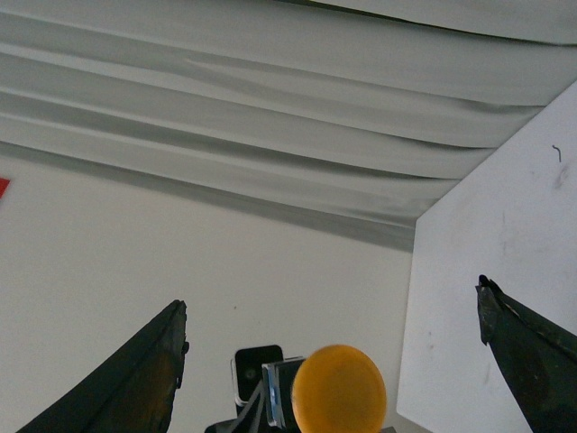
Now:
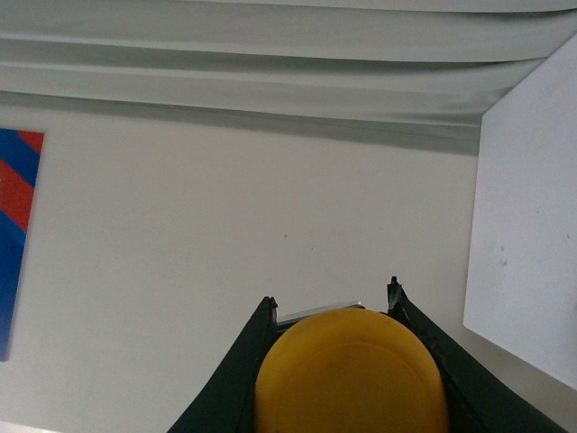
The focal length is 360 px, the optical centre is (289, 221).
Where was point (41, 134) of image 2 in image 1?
[6, 181]
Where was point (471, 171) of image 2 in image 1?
[406, 265]
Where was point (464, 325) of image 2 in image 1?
[397, 411]
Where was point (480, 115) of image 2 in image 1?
[414, 219]
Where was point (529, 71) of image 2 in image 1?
[450, 188]
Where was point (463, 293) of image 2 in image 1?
[397, 378]
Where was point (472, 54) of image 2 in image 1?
[407, 168]
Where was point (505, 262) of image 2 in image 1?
[432, 347]
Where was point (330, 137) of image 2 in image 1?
[287, 221]
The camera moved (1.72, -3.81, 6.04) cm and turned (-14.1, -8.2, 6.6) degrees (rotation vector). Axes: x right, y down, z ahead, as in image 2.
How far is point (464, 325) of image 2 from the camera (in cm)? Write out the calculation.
Same point in image 1: (397, 411)
Lens distortion: small
Corrected for the turn = (397, 411) rotated by (14.1, 8.2, -6.6) degrees = (459, 301)
Parallax in y = 301 - 325 = -24 px
Pixels from centre = 301 - 221 = 80 px
Depth = (focal length * move down - pixels from centre * move ahead) / parallax = (360 * (-3.81) - 80 * 6.04) / (-24) = (-1371.6 - 483.2) / (-24) = -1854.8 / (-24) = 77.3 cm
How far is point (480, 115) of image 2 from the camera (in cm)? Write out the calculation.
Same point in image 1: (414, 219)
Lens distortion: small
Corrected for the turn = (414, 219) rotated by (14.1, 8.2, -6.6) degrees = (475, 106)
Parallax in y = 106 - 115 = -9 px, too small to triangulate
Depth by eye ~ 78.1 cm
